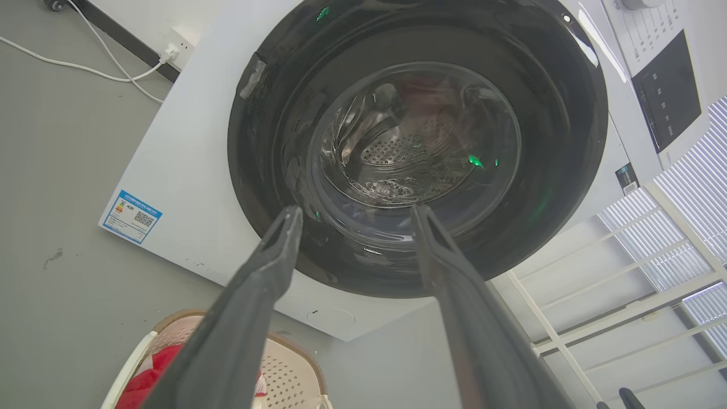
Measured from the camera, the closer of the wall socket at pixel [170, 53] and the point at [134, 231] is the point at [134, 231].
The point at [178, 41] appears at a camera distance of 89 cm.
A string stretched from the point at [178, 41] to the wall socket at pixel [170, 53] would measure 5 cm.
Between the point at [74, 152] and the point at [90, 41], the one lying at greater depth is the point at [90, 41].
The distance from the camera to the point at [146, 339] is 34 cm.
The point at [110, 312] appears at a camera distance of 46 cm.
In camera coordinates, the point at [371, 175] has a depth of 48 cm.
